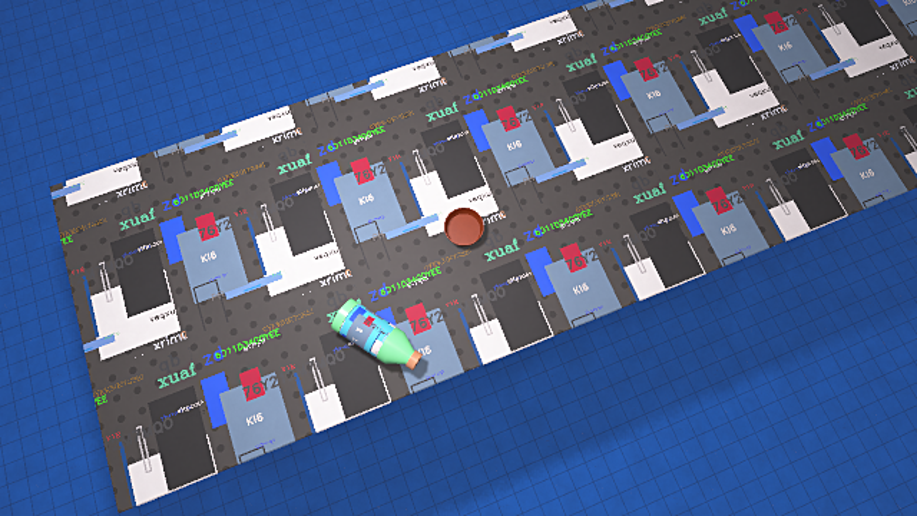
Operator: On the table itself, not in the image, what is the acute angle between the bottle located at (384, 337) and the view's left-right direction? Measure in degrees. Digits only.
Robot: 32
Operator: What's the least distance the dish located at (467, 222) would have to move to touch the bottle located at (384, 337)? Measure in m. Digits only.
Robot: 0.171
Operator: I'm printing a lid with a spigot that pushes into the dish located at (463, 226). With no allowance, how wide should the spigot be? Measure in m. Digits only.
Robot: 0.066
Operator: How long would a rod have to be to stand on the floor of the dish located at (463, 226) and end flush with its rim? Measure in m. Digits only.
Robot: 0.020
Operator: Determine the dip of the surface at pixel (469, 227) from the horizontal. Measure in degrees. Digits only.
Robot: 1
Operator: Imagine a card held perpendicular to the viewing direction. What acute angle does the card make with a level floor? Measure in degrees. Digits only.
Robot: 14
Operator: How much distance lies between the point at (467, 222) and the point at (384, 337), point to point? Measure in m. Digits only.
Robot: 0.249
